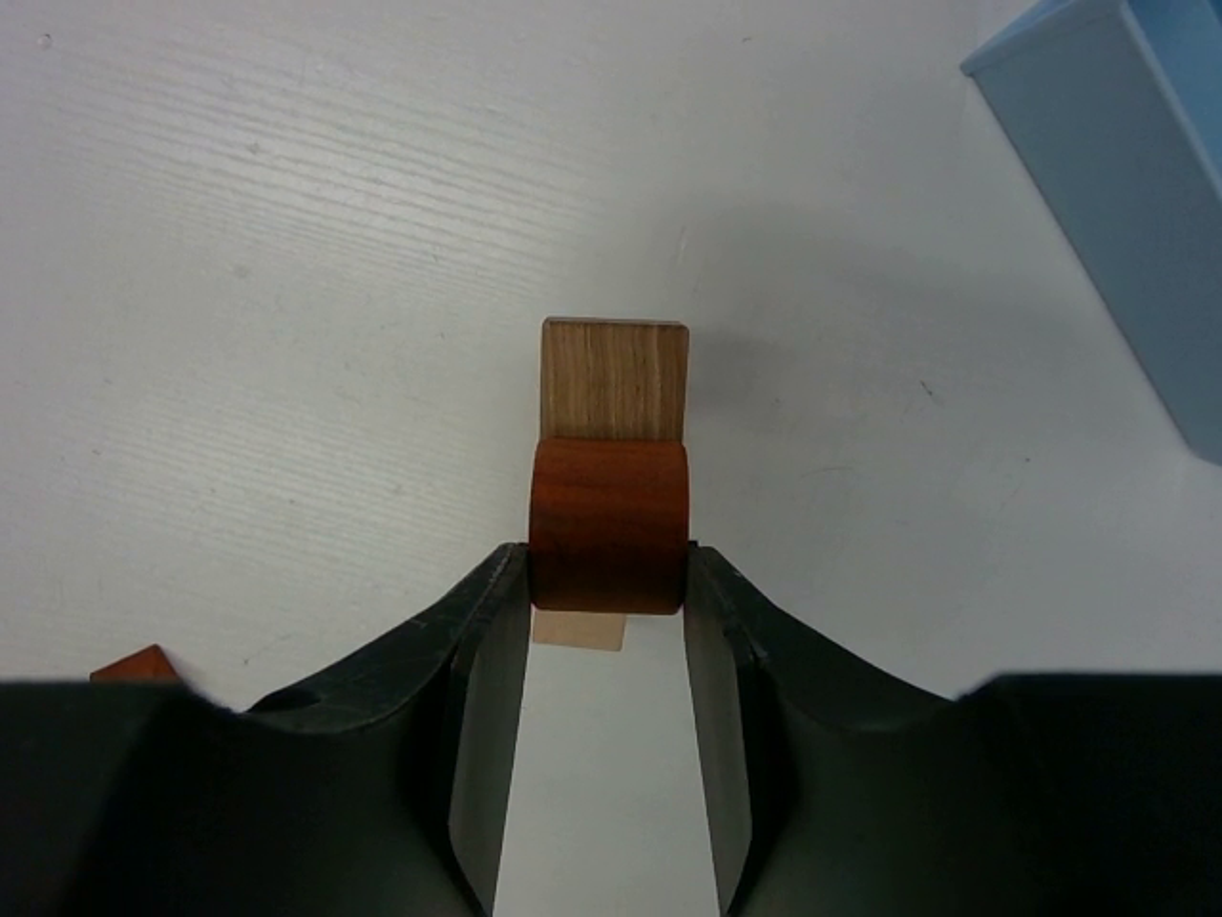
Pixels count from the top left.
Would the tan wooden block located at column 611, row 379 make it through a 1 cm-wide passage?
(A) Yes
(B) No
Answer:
B
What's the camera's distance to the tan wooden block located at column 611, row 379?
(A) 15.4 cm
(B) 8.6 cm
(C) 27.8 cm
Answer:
A
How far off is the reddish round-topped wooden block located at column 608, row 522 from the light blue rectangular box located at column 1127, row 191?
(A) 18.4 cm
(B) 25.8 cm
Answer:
A
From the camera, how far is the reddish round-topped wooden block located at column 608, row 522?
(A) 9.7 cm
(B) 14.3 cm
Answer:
B
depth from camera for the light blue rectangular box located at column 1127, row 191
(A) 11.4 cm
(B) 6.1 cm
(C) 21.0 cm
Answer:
C
